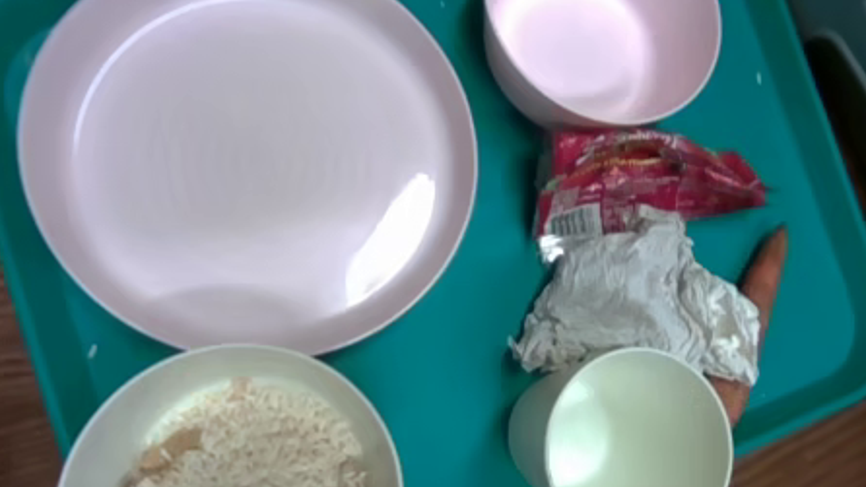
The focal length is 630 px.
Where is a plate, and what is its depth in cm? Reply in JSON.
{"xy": [249, 130], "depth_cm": 28.6}
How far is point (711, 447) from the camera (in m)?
0.250
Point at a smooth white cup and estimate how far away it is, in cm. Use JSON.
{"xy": [620, 425], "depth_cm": 29.7}
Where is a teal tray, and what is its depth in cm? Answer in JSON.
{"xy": [433, 359], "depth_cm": 30.2}
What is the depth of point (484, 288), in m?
0.311
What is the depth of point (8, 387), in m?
0.256
